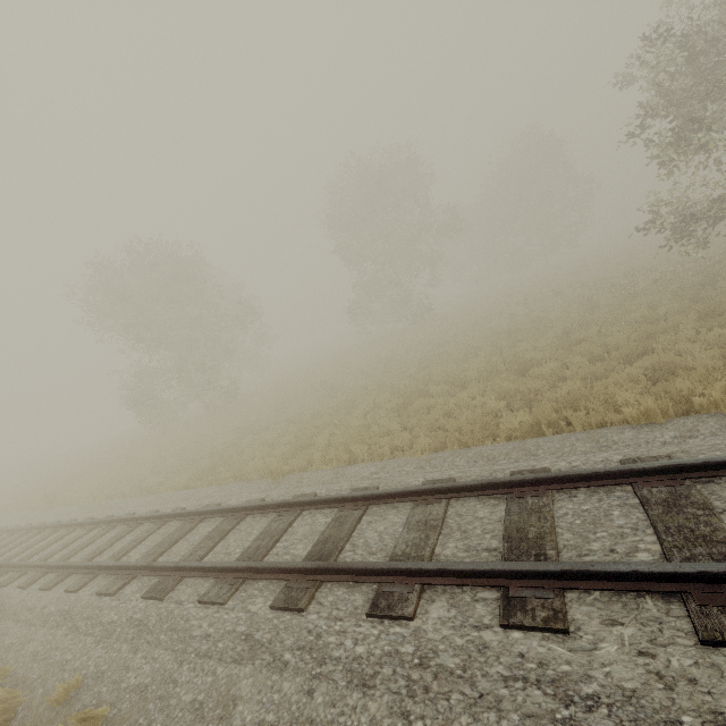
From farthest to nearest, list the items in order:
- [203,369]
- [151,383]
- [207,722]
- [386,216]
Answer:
[386,216]
[151,383]
[203,369]
[207,722]

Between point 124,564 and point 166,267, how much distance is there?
21.1m

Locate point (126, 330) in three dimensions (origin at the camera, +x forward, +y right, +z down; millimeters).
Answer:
(20172, -13143, -1797)

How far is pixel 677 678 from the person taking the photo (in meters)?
2.47

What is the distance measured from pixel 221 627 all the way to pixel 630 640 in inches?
171

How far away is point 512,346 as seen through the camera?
14.5 metres

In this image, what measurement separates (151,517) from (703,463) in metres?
10.3

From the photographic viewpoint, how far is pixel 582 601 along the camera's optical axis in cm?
319

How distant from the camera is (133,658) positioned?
15.6 feet

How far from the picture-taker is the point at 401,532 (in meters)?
4.93

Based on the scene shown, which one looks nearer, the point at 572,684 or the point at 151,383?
the point at 572,684

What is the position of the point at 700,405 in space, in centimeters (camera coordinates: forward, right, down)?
(559, 520, 66)

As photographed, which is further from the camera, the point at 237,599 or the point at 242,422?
the point at 242,422

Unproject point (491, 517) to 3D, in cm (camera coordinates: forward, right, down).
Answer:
(465, 165, 198)

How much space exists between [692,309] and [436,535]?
1131 cm

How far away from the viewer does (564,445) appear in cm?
593

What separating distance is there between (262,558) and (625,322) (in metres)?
12.9

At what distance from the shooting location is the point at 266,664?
3.91m

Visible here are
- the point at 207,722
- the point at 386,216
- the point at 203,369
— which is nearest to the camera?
the point at 207,722

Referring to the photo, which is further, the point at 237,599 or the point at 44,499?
the point at 44,499

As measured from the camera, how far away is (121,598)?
5.99 m

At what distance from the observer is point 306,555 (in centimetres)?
520
